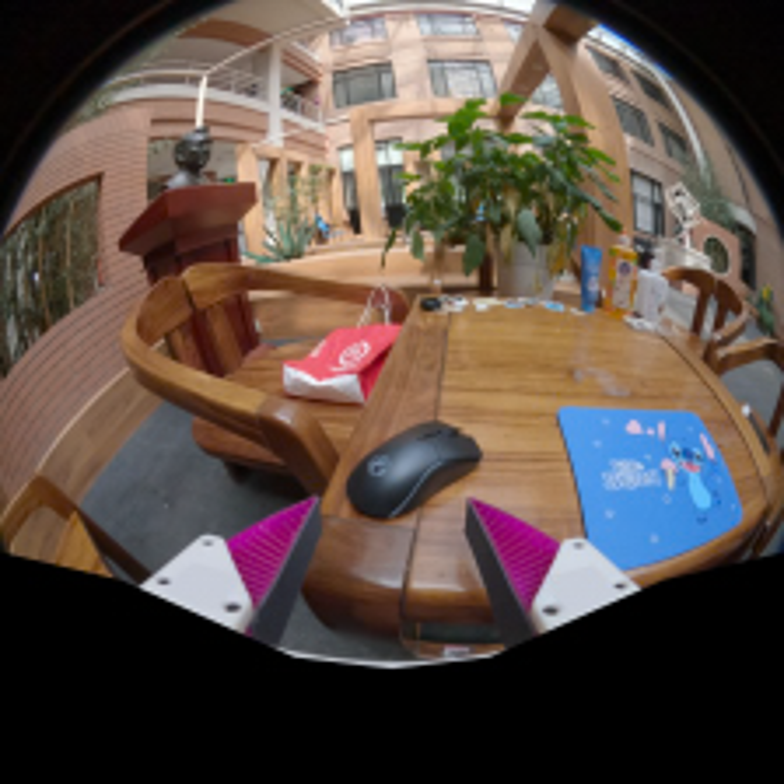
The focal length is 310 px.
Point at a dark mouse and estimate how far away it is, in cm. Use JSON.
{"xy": [411, 467], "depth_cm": 23.4}
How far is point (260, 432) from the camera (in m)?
0.399
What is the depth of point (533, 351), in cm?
44.5
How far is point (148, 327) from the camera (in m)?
0.556
